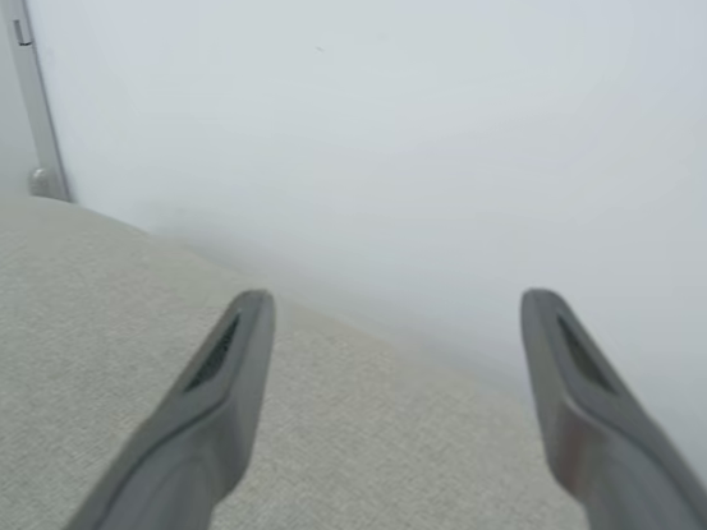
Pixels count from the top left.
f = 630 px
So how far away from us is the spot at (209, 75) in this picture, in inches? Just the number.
29.0
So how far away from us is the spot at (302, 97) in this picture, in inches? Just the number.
25.8
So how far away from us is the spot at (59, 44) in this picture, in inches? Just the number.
36.1
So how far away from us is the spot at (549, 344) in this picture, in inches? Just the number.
3.6
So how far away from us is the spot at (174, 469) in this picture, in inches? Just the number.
2.9
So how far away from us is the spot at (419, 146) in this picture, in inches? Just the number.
23.0
